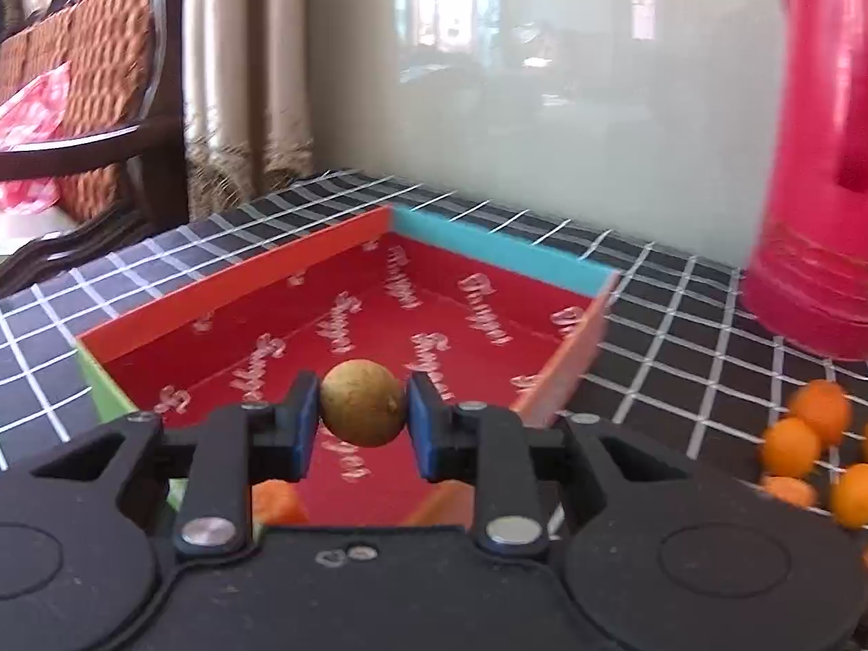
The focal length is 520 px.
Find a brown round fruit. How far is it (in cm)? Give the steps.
Pixel: (362, 399)
Opposite edges: (363, 360), (363, 447)
Apparent size = 447 − 360 = 87 px
Physical size ≈ 2.1 cm
Depth = focal length × physical size / apparent size = 520 × 2.1 / 87 = 12.6 cm
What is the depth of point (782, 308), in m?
0.286
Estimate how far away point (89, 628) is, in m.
0.036
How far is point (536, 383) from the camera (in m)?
0.183
